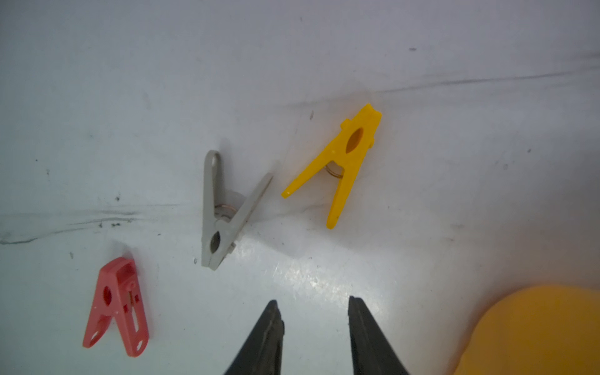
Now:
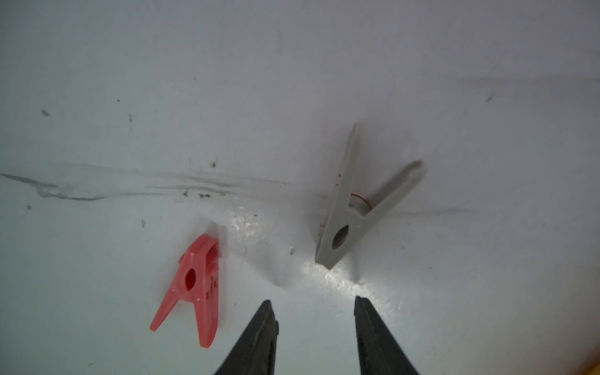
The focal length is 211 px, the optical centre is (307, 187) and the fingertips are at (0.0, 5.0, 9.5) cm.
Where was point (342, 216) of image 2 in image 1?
[212, 225]
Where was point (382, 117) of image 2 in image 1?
[233, 142]
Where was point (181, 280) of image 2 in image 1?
[100, 298]
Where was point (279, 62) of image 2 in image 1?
[149, 113]
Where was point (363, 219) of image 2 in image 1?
[229, 225]
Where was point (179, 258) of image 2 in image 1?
[97, 279]
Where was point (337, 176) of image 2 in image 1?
[203, 194]
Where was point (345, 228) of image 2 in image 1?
[217, 234]
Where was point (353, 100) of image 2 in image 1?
[209, 133]
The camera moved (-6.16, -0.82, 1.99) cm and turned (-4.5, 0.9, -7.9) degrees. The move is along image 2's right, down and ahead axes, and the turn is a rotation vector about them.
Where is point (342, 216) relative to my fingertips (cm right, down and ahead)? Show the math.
Match in image 1: (212, 225)
Lens distortion: small
Corrected for the turn = (212, 225) rotated by (4.5, -0.9, 7.9) degrees = (206, 195)
Shift in x = 206 − 342 = -136 px
Pixels from centre = 206 − 307 = -101 px
Depth = (focal length × move right − pixels from centre × move ahead) / shift = (211 × (-6.16) − (-101) × 1.99) / (-136) = (-1299.76 − (-200.99)) / (-136) = -1098.77 / (-136) = 8.1 cm
Right of the camera = (x − centre x) × depth / focal length = (342 − 307) × 8.1 / 211 = 1.3 cm
Down from the camera = (y − centre y) × depth / focal length = (216 − 187) × 8.1 / 211 = 1.1 cm
From the fingertips = (right, down, depth) − fingertips = (1.3, 1.1, 8.1) − (0.0, 5.0, 9.5) = (1.3, -3.9, -1.4) cm
Between the fingers? no
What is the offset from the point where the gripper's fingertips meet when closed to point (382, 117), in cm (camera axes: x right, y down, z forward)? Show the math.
Match in image 1: (233, 142)
Lens distortion: small
Corrected for the turn = (233, 142) rotated by (4.5, -0.9, 7.9) degrees = (236, 114)
Shift in x = 236 − 382 = -146 px
Pixels from centre = 236 − 307 = -71 px
Depth = (focal length × move right − pixels from centre × move ahead) / shift = (211 × (-6.16) − (-71) × 1.99) / (-146) = (-1299.76 − (-141.29)) / (-146) = -1158.47 / (-146) = 7.9 cm
Right of the camera = (x − centre x) × depth / focal length = (382 − 307) × 7.9 / 211 = 2.8 cm
Down from the camera = (y − centre y) × depth / focal length = (117 − 187) × 7.9 / 211 = -2.6 cm
From the fingertips = (right, down, depth) − fingertips = (2.8, -2.6, 7.9) − (0.0, 5.0, 9.5) = (2.8, -7.6, -1.6) cm
Between the fingers? no
